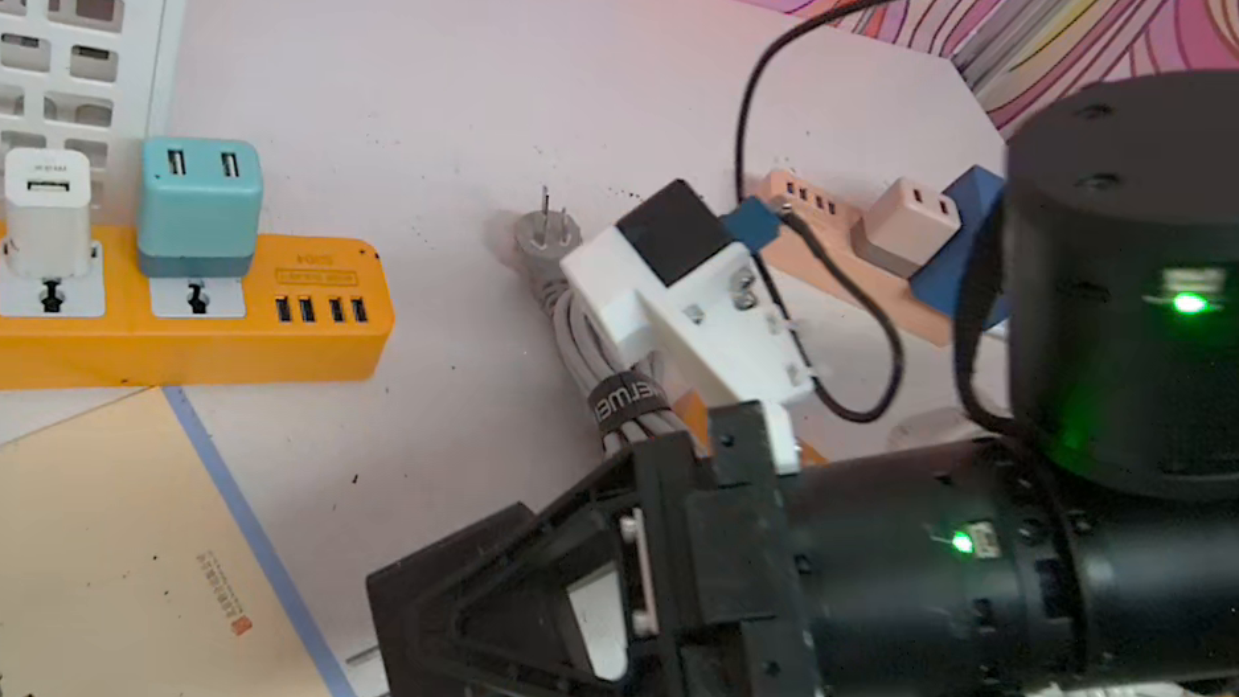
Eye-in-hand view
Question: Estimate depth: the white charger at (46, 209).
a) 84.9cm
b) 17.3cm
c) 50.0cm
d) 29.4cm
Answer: d

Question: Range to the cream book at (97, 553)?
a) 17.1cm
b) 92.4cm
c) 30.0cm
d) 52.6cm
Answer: c

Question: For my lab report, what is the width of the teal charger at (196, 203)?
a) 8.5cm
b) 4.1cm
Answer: b

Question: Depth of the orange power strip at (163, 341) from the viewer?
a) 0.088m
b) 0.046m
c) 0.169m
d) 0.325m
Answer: d

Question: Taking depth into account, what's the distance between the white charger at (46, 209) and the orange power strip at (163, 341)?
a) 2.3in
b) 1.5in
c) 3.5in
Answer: a

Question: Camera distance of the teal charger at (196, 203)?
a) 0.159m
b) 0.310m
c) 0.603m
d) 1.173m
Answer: b

